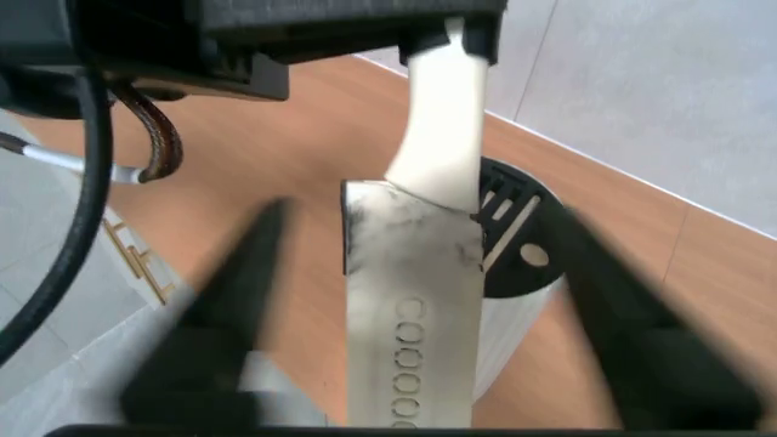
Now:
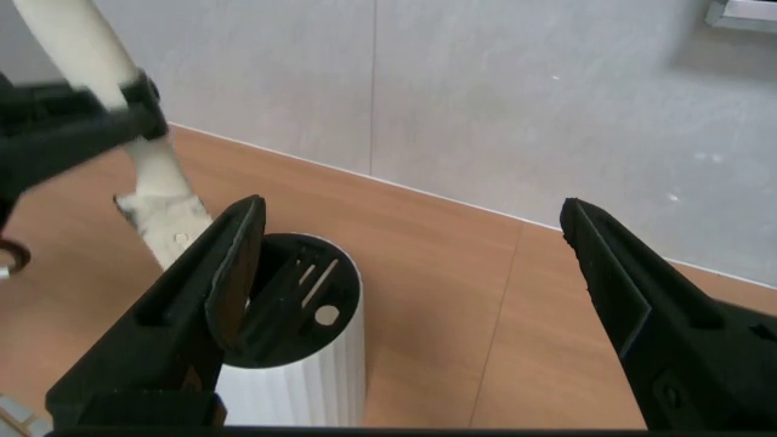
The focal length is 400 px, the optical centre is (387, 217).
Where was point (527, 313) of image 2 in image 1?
[692, 306]
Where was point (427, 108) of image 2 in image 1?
[613, 52]
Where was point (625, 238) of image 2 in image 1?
on the gripper
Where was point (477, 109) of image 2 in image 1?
[681, 60]
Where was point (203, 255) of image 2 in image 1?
on the gripper
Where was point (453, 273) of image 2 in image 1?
hidden
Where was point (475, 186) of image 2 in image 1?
[642, 152]
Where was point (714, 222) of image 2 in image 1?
out of view
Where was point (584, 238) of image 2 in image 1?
on the gripper
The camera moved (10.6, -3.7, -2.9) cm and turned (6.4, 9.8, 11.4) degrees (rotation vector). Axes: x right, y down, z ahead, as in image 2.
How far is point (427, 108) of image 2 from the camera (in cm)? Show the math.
Same point in image 1: (613, 52)
Lens distortion: small
Without the rotation = (613, 52) rotated by (-6.4, -9.8, -11.4) degrees = (495, 81)
Disparity in x = 495 - 427 = 68 px
Pixels from centre = 495 - 387 = 108 px
Depth = (focal length * move right - pixels from centre * move ahead) / disparity = (400 * 10.6 - 108 * (-2.9)) / 68 = (4240 - (-313.2)) / 68 = 4553.2 / 68 = 67.0 cm
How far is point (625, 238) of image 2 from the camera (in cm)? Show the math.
Same point in image 1: it moves with the camera, so can't triangulate
Estimated depth ≈ 10.0 cm
